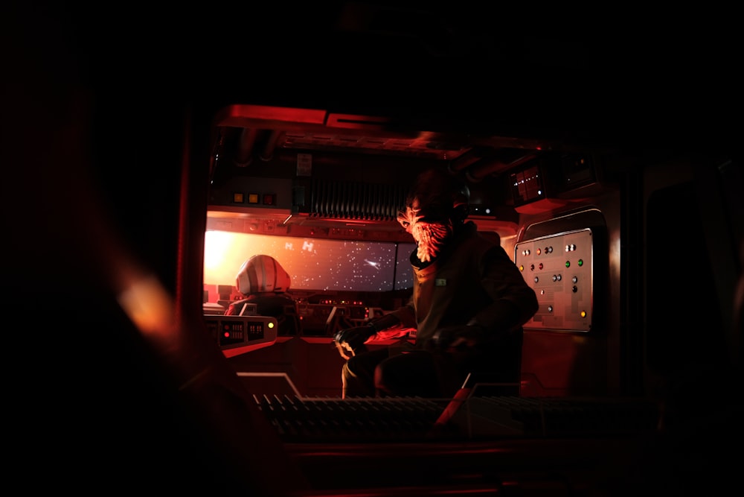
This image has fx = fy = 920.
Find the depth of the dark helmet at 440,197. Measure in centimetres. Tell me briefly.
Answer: Somewhere near 387 centimetres.
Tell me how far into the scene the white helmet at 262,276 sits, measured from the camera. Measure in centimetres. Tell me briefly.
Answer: Depth: 496 centimetres.
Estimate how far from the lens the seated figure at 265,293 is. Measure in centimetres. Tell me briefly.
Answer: About 498 centimetres from the camera.
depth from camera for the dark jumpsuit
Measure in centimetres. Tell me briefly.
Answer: It's 380 centimetres away.
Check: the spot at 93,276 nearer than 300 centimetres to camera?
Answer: Yep.
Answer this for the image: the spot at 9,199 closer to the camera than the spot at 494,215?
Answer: Yep.
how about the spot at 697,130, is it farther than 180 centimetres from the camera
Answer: Yep.
